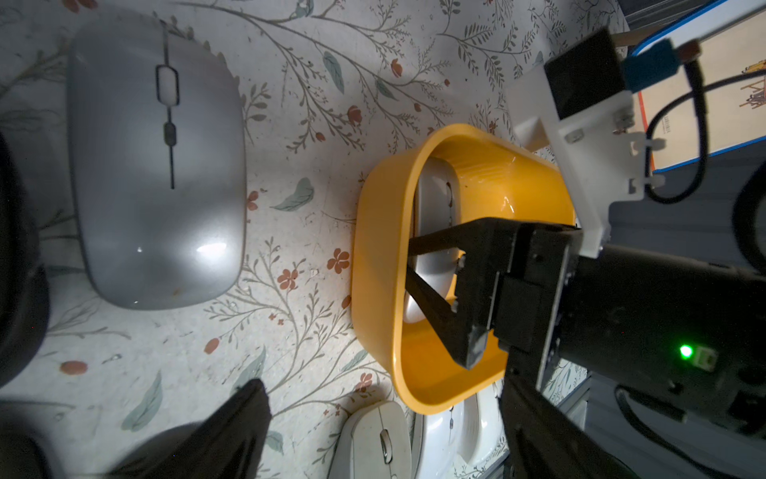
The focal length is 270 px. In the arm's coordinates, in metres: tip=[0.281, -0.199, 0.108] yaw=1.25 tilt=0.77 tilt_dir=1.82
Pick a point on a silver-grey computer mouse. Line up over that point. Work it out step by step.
Silver-grey computer mouse: pixel (153, 95)
Where the gripper would land: (288, 316)
Error right in the picture ≈ -0.058 m
Error up in the picture ≈ 0.102 m
Picture right, in the arm's axes = (cos(yaw), sin(yaw)) = (cos(1.25), sin(1.25)) = (0.315, 0.949)
Picture up, in the arm's axes = (-sin(yaw), cos(yaw)) = (-0.949, 0.315)
Move = error right × picture right + error up × picture up = -0.058 × (0.315, 0.949) + 0.102 × (-0.949, 0.315) = (-0.115, -0.023) m
Target = tip + move = (0.281, -0.199) + (-0.115, -0.023) = (0.166, -0.222) m
Length of the move = √((-0.115)² + (-0.023)²) = 0.117 m
Lined up already (within 0.02 m)? 0.117 ≥ 0.02, so no
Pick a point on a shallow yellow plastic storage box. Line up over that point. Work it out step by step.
Shallow yellow plastic storage box: pixel (512, 185)
Where the gripper would land: (288, 316)
Error right in the picture ≈ 0.226 m
Error up in the picture ≈ 0.085 m
Picture right, in the arm's axes = (cos(yaw), sin(yaw)) = (cos(1.25), sin(1.25)) = (0.315, 0.949)
Picture up, in the arm's axes = (-sin(yaw), cos(yaw)) = (-0.949, 0.315)
Move = error right × picture right + error up × picture up = 0.226 × (0.315, 0.949) + 0.085 × (-0.949, 0.315) = (-0.009, 0.241) m
Target = tip + move = (0.281, -0.199) + (-0.009, 0.241) = (0.272, 0.042) m
Length of the move = √((-0.009)² + 0.241²) = 0.241 m
Lined up already (within 0.02 m)? 0.241 ≥ 0.02, so no
